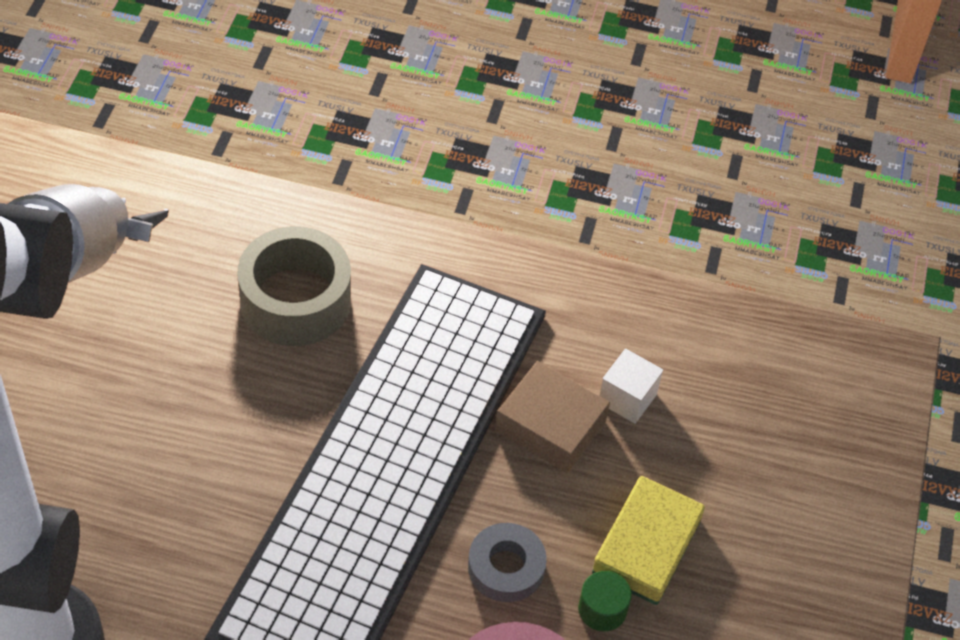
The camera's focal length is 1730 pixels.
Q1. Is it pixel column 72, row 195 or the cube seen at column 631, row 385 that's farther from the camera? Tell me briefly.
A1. Probably the cube seen at column 631, row 385.

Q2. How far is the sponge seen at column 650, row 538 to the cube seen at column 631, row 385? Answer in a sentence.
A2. It comes to 0.15 meters.

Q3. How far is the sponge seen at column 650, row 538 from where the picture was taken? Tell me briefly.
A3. Maybe 1.48 meters.

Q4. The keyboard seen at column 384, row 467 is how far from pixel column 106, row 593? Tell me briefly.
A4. 0.26 meters

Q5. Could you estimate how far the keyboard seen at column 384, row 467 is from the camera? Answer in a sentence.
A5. That's 1.52 meters.

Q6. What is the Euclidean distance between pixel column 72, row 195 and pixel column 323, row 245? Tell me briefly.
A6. Around 0.35 meters, point to point.

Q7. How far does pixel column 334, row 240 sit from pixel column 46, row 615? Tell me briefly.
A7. Straight line: 0.47 meters.

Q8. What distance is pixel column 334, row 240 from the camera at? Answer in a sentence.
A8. The camera is 1.62 meters from pixel column 334, row 240.

